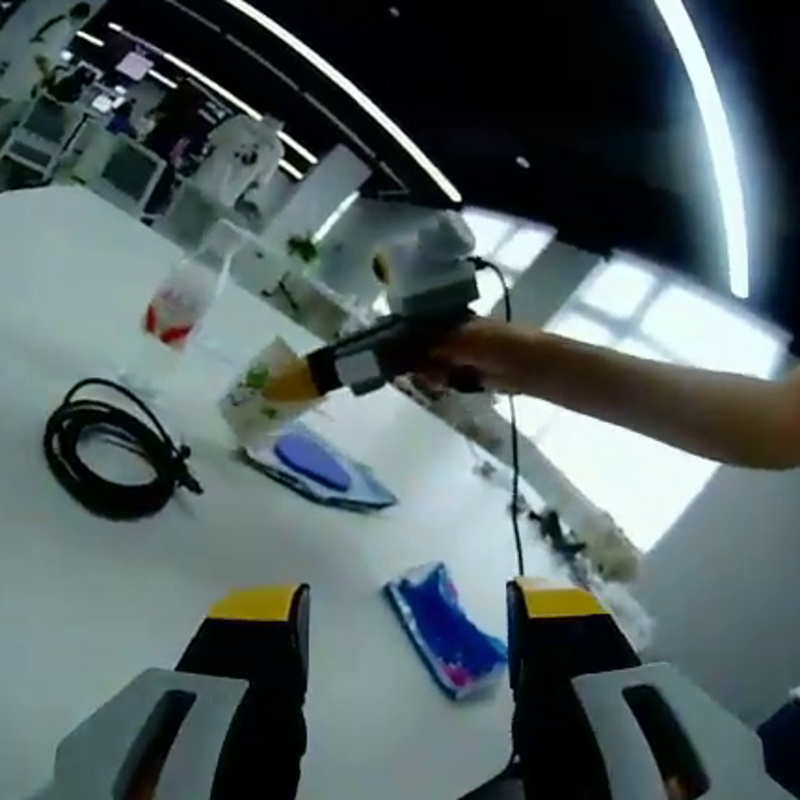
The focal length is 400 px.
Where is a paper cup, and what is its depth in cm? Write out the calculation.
Location: (252, 415)
Endpoints: (246, 366), (285, 425)
Size in the image = √((285 - 246)² + (425 - 366)²) = 71 px
Actual size ≈ 5.9 cm
Depth = focal length × actual size / size in the image = 400 × 5.9 / 71 = 33.2 cm
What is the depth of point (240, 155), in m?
2.014
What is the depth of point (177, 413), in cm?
34.2
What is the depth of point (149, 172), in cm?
154.6
